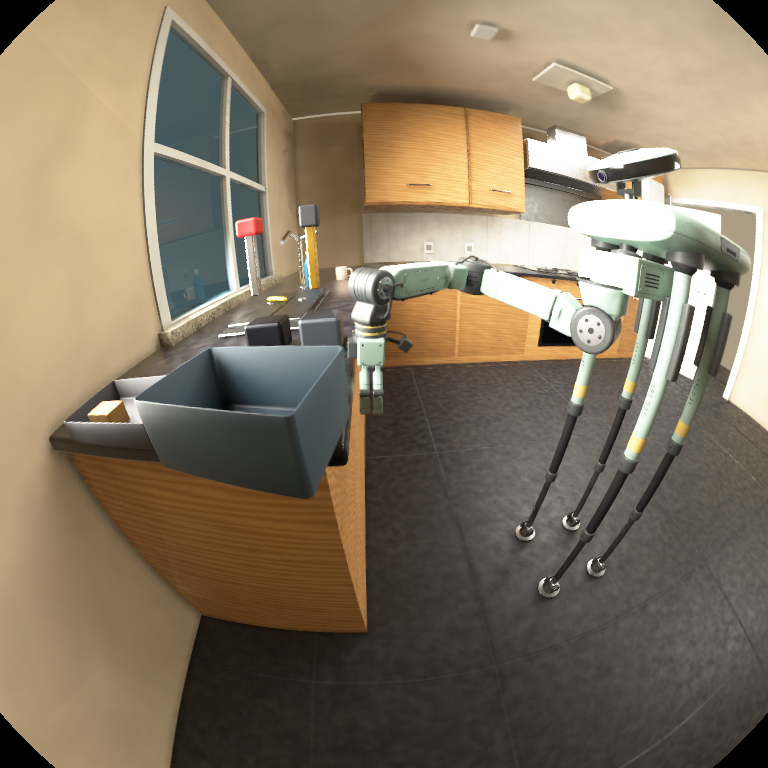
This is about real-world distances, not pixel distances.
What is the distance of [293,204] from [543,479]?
125.83 inches

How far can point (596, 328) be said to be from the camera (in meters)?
0.530

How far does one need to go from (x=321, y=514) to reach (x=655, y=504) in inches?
69.88

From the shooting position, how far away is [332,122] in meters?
2.335

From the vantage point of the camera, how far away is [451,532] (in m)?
1.218

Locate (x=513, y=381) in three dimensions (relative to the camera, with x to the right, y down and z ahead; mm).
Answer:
(1129, -22, 2494)

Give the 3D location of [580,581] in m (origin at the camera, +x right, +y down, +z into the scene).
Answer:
(0.805, 0.809, 0.880)

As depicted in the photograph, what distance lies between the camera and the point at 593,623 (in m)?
0.697

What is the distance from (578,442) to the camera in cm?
168.6

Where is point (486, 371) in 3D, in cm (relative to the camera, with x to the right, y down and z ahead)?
(94.2, -11.5, 269.2)

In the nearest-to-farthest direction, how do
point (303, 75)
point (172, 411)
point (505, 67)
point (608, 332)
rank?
point (172, 411)
point (608, 332)
point (505, 67)
point (303, 75)

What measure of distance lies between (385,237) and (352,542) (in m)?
2.921

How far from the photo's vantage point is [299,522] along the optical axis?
1.653 feet

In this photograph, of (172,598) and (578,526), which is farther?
(578,526)

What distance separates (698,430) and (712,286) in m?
1.795

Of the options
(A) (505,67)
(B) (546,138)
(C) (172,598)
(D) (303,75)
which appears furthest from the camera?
(B) (546,138)

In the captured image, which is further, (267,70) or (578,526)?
(267,70)

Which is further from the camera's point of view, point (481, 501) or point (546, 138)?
point (546, 138)

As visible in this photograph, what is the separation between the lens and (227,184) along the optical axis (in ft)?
4.060

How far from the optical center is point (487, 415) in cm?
204.7

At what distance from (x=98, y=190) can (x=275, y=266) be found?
1795 mm

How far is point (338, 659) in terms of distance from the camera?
2.367 ft

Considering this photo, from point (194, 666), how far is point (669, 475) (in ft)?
8.543
